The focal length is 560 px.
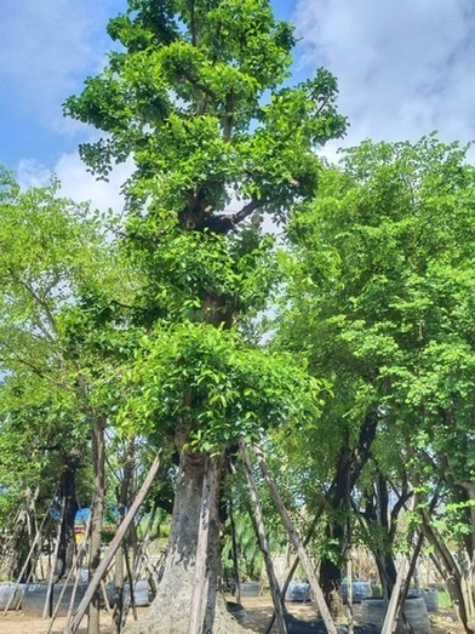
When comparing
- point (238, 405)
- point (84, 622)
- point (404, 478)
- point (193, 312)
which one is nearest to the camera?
point (238, 405)

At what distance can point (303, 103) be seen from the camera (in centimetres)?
593

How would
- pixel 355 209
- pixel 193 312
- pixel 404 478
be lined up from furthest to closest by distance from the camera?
1. pixel 404 478
2. pixel 355 209
3. pixel 193 312

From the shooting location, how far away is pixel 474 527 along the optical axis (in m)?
6.50

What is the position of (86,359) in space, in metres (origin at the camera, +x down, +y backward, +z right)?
(0.59, -7.88, -2.12)

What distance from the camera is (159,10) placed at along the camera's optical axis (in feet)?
21.8

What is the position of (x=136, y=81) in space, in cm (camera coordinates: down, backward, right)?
(-243, -581, -105)

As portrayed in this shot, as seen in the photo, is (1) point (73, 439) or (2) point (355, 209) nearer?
(2) point (355, 209)

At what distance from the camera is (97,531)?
7.49m

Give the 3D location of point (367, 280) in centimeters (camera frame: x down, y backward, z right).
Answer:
(-47, -732, 168)

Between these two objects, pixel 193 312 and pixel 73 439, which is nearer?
pixel 193 312

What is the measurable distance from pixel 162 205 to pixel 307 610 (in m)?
13.0

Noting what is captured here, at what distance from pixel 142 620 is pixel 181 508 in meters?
1.06

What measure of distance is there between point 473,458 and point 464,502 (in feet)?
1.95

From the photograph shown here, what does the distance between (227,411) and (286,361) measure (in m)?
0.77

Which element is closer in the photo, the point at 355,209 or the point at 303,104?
the point at 303,104

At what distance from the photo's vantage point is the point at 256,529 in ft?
21.3

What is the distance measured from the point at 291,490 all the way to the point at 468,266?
464cm

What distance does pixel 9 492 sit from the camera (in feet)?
47.9

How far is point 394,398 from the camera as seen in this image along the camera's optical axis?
6799 millimetres

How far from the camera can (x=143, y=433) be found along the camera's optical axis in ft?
18.1

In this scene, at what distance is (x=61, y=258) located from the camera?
305 inches

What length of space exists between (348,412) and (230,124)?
395cm
